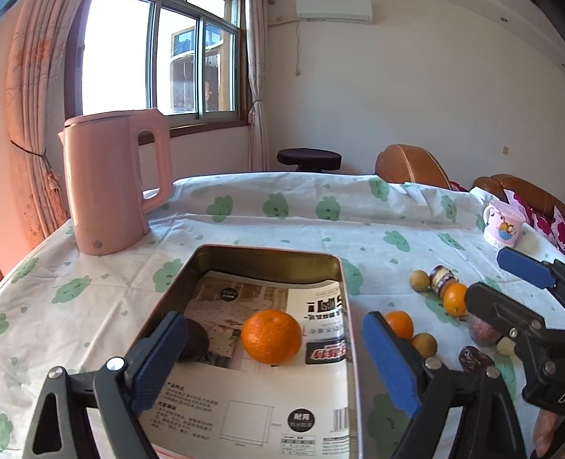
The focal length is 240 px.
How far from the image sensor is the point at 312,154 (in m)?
2.112

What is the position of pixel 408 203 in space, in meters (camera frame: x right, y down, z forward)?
(0.248, -0.055, 0.424)

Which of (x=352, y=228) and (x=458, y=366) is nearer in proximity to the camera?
(x=458, y=366)

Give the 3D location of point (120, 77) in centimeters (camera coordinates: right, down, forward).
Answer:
(-86.4, -86.0, 87.5)

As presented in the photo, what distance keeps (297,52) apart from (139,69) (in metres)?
1.747

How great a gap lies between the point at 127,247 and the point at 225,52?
2302 mm

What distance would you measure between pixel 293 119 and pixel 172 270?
2477 mm

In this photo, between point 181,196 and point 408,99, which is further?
point 408,99

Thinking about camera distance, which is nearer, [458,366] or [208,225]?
[458,366]

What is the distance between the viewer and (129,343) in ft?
0.547

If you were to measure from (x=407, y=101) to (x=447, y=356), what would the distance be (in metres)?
2.596

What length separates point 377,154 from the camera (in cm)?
231.6

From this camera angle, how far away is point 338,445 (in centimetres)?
10.4

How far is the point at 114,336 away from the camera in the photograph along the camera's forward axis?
0.170m

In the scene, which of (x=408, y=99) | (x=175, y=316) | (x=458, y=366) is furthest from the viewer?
(x=408, y=99)

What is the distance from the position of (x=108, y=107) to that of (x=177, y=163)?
0.621 meters

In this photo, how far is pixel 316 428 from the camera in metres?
0.117

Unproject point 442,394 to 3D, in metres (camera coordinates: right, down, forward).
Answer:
(0.052, 0.051, 0.049)

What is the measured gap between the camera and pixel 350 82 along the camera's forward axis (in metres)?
2.066

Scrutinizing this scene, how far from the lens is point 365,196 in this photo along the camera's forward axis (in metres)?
0.434

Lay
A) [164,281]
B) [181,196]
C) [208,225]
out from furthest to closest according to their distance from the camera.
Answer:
[181,196]
[208,225]
[164,281]

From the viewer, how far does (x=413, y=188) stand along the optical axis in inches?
18.10

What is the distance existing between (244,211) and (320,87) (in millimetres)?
2349
